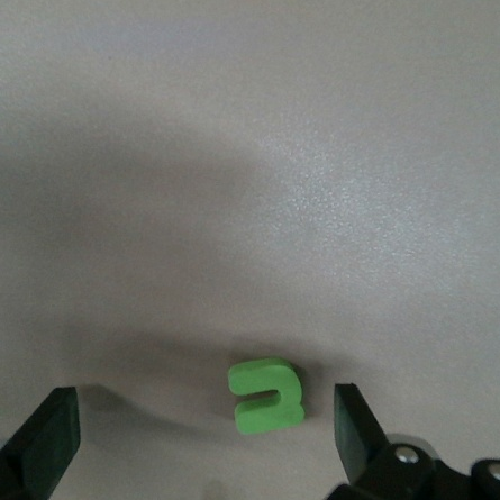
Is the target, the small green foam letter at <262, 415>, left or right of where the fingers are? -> right
